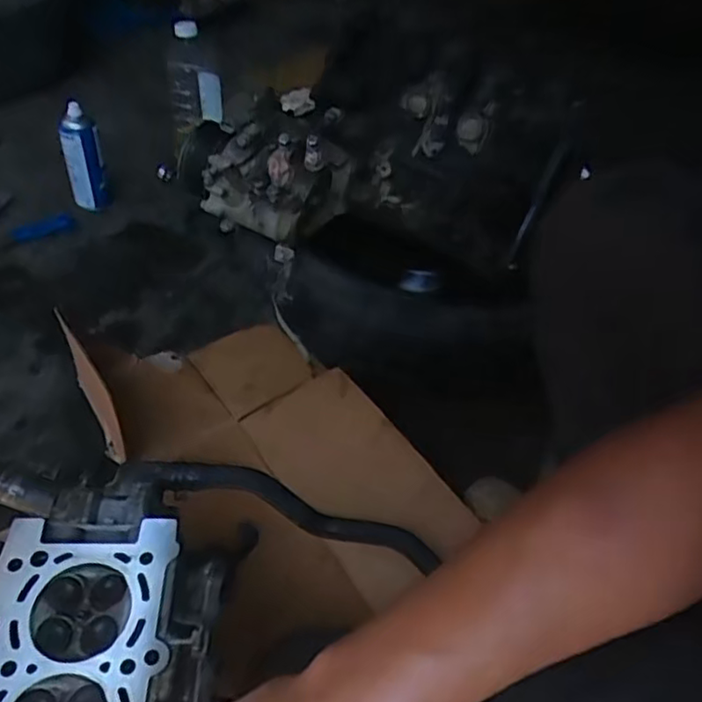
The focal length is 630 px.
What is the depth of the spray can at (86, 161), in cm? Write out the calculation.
Edge pixels: (71, 99), (93, 210)
Actual span ≈ 20.3 cm
Span in pixels = √((93 − 71)² + (210 − 99)²) = 113 px
Depth = focal length × actual span / span in pixels = 630 × 20.3 / 113 = 113.2 cm
